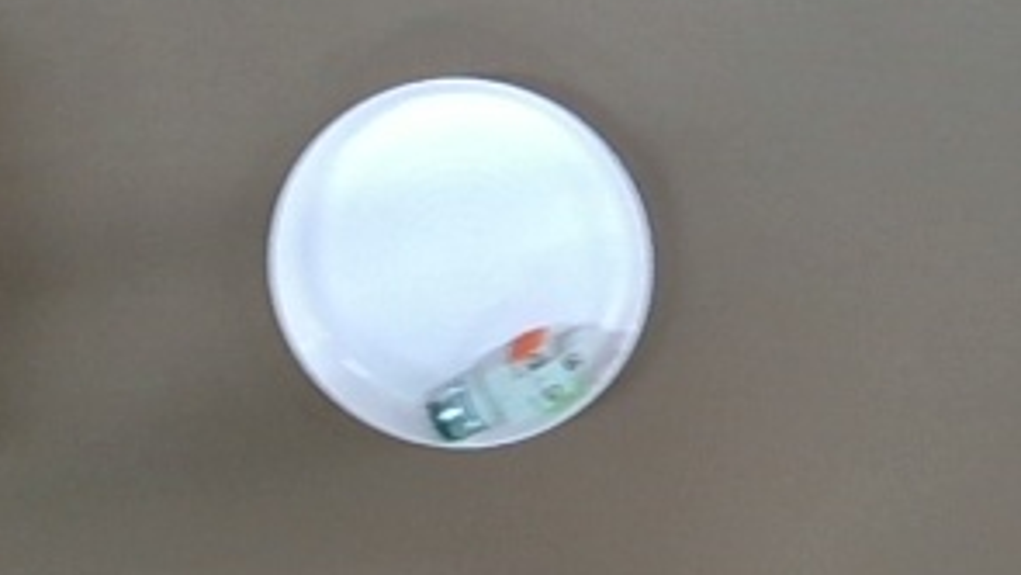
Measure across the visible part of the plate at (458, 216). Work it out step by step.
Real span ~ 18.6 cm
Opposite edges: (271, 264), (652, 264)
Span in the image = 652 - 271 = 381 px
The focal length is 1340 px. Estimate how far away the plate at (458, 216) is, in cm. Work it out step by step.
Depth = focal length * real span / span in the image = 1340 * 18.6 / 381 = 65.4 cm
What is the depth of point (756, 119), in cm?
65.5
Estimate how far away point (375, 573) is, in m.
0.70
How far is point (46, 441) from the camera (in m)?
0.69
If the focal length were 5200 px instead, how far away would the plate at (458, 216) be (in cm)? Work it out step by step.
Depth = focal length * real span / span in the image = 5200 * 18.6 / 381 = 253.9 cm
